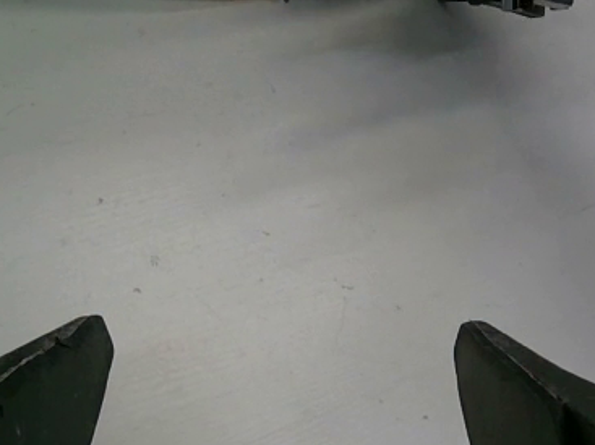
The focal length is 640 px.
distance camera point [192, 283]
roughly 34.9 centimeters
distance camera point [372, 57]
roughly 44.7 centimeters
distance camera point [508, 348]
roughly 11.7 centimeters
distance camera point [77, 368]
roughly 13.0 centimeters
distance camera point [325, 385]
roughly 34.7 centimeters
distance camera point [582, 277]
roughly 42.2 centimeters
